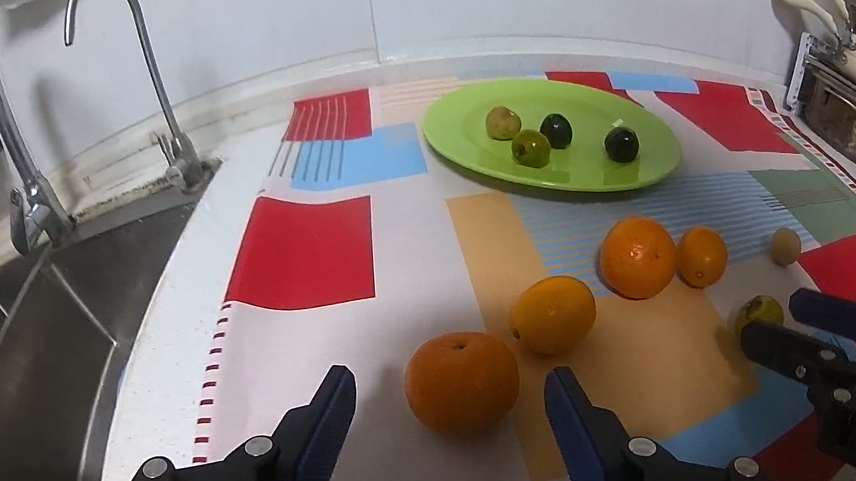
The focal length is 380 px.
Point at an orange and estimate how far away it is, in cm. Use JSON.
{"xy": [462, 389], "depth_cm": 12.0}
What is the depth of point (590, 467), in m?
0.073
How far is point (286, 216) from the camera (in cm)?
23.4
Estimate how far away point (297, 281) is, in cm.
19.8
